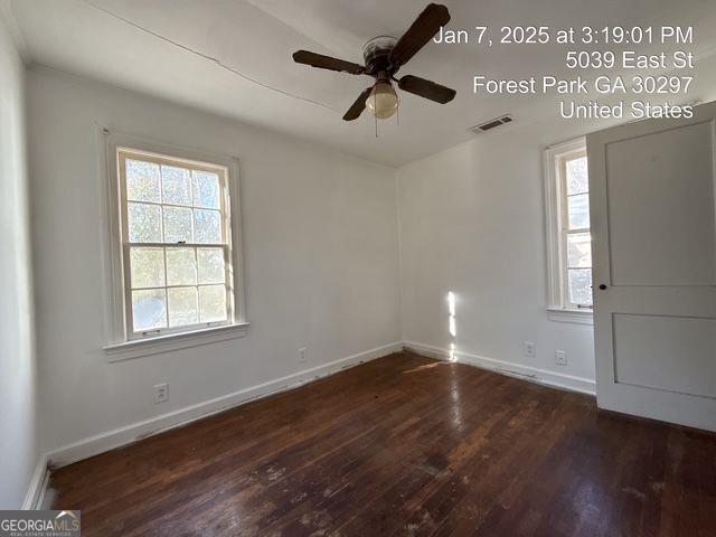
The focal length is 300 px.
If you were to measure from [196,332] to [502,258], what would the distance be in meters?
3.02

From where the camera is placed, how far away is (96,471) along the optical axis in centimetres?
189

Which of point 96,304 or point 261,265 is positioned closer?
point 96,304

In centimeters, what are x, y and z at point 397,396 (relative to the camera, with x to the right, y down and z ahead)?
(36, 117, 279)

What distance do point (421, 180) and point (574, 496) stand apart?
11.0ft

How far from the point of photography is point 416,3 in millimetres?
1572

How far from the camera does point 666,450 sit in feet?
6.23

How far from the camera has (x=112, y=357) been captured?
7.02 feet

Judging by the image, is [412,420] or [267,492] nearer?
[267,492]

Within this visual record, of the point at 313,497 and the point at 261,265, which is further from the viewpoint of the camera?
the point at 261,265

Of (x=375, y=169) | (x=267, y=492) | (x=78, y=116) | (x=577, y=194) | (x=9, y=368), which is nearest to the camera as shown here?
(x=9, y=368)

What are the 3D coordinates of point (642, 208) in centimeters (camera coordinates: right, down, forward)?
(208, -44, 223)

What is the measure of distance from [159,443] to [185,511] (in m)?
0.81

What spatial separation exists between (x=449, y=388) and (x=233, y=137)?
121 inches

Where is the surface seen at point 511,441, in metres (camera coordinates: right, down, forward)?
(1.03, 1.16, 2.04)

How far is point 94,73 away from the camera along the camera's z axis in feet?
6.62

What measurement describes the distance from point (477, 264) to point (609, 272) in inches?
48.5

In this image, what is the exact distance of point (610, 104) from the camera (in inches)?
99.7

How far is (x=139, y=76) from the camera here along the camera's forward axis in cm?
207

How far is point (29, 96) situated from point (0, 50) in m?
0.58

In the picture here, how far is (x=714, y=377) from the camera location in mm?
2029

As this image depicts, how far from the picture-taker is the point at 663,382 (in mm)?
2197

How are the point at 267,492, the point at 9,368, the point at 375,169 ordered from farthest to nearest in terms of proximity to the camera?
the point at 375,169 > the point at 267,492 > the point at 9,368
